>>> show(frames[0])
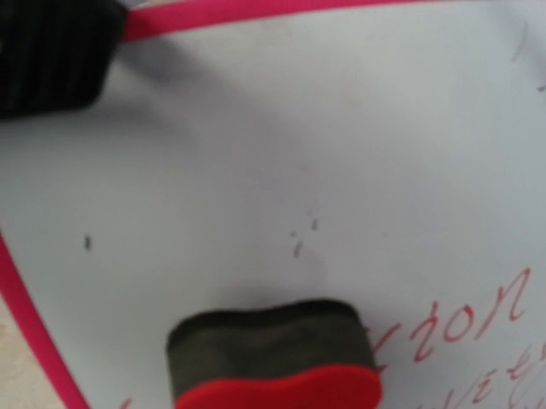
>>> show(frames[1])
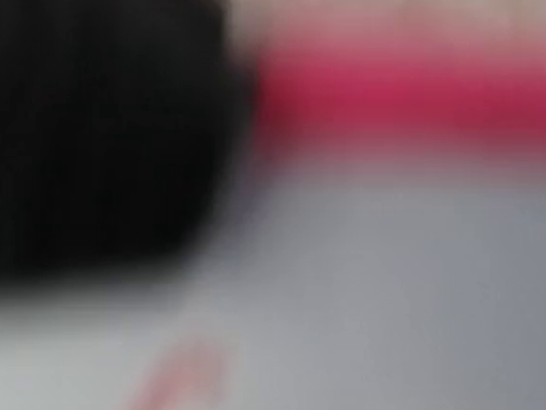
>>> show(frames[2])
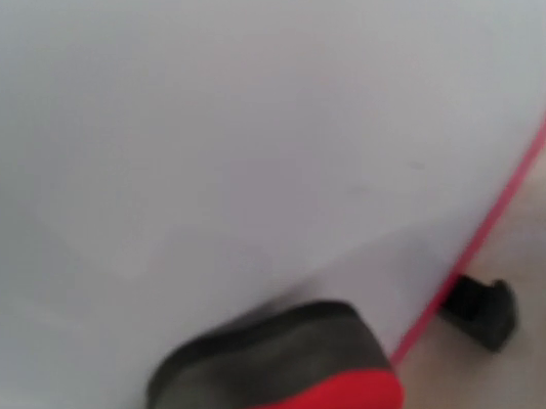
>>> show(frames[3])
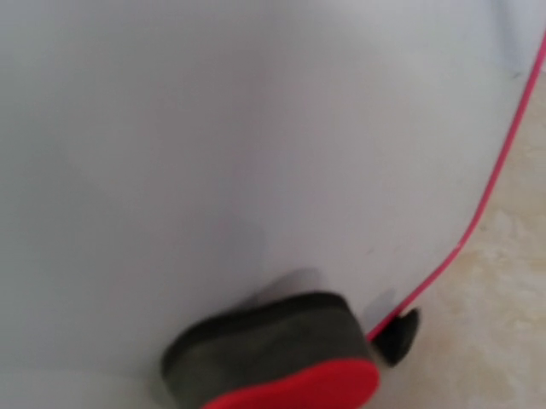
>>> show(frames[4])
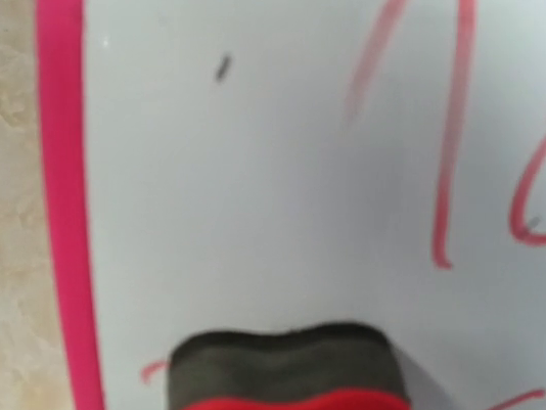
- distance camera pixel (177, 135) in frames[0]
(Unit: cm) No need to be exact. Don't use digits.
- nine centimetres
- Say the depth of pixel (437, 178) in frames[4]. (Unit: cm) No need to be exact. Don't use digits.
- seven centimetres
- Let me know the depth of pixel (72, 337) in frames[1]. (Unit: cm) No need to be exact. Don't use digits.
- seven centimetres
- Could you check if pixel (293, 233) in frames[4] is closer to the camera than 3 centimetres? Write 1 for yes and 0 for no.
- 0
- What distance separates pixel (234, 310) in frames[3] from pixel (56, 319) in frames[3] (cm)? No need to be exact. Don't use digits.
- three centimetres
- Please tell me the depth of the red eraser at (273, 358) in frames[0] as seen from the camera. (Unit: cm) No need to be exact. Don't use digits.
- seven centimetres
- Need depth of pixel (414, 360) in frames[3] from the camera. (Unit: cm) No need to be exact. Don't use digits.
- nineteen centimetres
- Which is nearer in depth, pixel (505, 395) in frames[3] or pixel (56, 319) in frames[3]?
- pixel (56, 319) in frames[3]
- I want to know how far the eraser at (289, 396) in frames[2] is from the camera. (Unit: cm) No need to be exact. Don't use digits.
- seven centimetres
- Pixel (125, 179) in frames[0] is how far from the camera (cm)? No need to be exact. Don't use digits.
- nine centimetres
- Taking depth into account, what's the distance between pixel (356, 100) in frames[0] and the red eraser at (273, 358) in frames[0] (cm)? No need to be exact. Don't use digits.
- six centimetres
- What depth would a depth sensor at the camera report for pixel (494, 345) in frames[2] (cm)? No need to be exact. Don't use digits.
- fifteen centimetres
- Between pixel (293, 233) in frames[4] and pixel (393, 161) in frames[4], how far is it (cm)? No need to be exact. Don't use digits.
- two centimetres
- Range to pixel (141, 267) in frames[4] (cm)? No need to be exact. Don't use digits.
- seven centimetres
